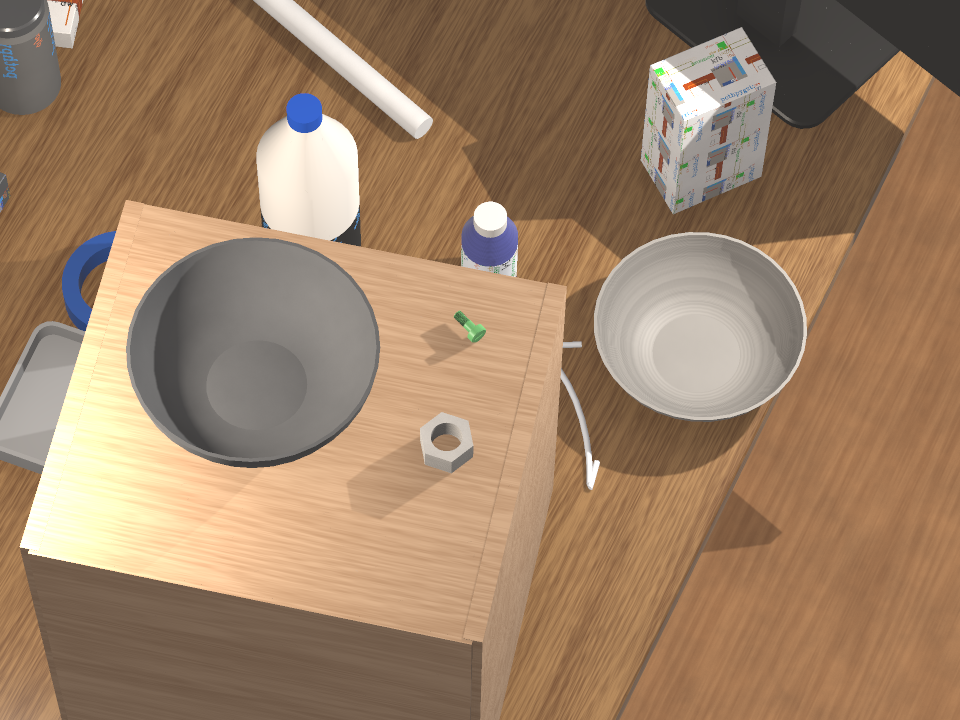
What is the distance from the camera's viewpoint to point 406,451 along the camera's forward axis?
2.813m

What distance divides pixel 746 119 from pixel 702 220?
0.131 meters

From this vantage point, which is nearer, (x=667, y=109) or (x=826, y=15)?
(x=667, y=109)

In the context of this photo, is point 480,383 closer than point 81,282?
Yes

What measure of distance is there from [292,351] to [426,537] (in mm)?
193

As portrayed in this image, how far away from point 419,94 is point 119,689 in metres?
0.719

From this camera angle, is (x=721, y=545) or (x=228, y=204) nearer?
(x=228, y=204)

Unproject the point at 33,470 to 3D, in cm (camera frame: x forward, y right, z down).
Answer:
(321.4, -40.1, 9.9)

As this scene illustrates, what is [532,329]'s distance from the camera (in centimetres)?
286.5

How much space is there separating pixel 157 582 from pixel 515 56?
2.811 feet

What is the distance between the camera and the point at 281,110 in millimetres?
3396

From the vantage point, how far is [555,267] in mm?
3320

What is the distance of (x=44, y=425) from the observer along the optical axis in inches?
127.35

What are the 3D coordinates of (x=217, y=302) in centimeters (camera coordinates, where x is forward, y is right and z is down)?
(284.9, -20.9, -4.6)

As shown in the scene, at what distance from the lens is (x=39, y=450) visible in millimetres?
3223

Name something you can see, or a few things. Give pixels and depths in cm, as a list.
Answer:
- bolt (470, 327): 285.2 cm
- bowl (253, 352): 284.8 cm

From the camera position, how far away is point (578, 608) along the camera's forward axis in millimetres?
3160

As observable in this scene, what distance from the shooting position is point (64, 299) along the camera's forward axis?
3274mm
